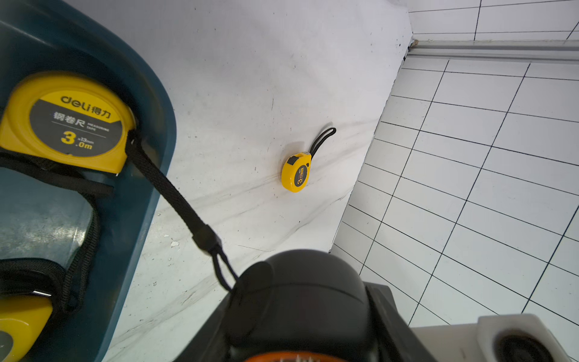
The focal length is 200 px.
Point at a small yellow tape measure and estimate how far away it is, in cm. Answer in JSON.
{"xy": [67, 122], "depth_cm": 12.3}
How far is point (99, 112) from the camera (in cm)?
13.1
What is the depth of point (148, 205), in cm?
13.8
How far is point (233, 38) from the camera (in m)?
0.205
